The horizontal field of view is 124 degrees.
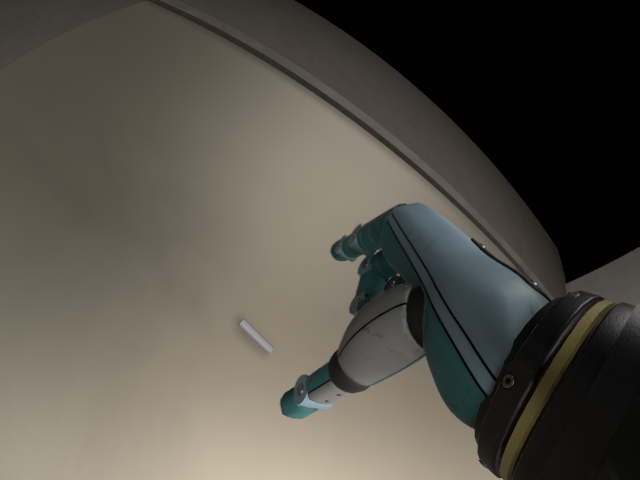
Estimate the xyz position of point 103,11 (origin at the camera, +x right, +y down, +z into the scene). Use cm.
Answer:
(-162.4, -171.4, 132.0)

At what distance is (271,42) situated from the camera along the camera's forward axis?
216.1 centimetres

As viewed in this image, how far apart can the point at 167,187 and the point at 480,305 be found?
339 mm

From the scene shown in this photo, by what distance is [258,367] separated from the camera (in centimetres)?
28.4

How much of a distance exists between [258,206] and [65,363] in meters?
0.288

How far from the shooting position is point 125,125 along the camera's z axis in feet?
1.019

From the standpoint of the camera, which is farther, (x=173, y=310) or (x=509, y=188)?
(x=509, y=188)

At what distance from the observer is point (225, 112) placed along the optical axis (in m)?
0.413

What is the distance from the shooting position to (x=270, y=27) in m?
2.304

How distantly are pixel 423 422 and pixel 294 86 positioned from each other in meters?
0.639

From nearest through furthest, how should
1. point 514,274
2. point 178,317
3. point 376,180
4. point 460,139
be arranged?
point 514,274
point 178,317
point 376,180
point 460,139

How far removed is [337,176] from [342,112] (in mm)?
196

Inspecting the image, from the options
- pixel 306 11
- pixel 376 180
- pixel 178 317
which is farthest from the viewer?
pixel 306 11

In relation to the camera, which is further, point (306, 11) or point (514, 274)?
point (306, 11)

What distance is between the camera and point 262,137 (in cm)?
43.1

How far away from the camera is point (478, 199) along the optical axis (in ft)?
9.772

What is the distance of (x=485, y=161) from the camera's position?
12.825ft

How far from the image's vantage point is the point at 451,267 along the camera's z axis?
0.285 feet

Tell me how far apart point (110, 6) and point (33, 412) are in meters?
2.698

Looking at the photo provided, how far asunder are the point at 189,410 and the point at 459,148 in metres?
3.940

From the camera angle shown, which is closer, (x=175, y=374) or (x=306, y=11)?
(x=175, y=374)

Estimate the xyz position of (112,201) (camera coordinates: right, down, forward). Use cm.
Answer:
(-22.8, -4.2, 26.8)

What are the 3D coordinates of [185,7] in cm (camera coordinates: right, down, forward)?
(-30.0, -51.8, 47.0)
